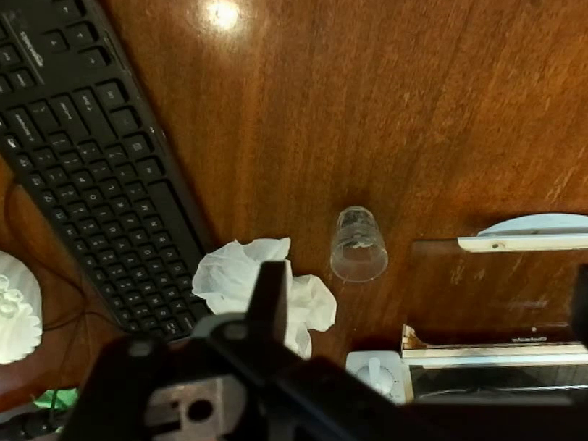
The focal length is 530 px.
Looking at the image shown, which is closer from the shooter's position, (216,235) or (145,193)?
(145,193)

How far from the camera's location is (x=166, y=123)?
1.536 feet

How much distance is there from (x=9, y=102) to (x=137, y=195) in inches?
4.83

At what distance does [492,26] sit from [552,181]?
0.536 ft

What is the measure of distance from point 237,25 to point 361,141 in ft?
0.460

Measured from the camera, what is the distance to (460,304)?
580mm

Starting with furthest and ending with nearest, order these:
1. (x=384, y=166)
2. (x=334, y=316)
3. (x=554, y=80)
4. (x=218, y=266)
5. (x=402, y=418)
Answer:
1. (x=334, y=316)
2. (x=218, y=266)
3. (x=384, y=166)
4. (x=554, y=80)
5. (x=402, y=418)

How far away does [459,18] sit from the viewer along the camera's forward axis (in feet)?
1.310

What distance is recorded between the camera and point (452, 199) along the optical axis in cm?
49.8

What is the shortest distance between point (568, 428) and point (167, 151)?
0.426m

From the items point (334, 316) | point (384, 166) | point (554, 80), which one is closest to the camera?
point (554, 80)

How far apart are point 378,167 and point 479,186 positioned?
0.098 metres

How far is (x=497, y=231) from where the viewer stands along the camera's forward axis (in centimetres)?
49.0

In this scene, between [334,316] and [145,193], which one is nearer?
[145,193]

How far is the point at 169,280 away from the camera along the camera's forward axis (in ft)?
1.805

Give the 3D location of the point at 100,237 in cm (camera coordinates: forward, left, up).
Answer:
(51.9, 18.4, -1.7)

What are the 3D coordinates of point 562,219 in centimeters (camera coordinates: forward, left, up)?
(49.2, -25.6, 0.1)

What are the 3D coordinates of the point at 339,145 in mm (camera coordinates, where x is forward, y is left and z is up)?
(469, -40, 67)

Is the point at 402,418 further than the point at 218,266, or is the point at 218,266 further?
the point at 218,266

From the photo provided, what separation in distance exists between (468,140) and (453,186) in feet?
0.159

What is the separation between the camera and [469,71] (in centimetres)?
42.2

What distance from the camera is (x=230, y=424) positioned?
11.7 centimetres

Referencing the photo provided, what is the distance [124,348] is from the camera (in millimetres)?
108
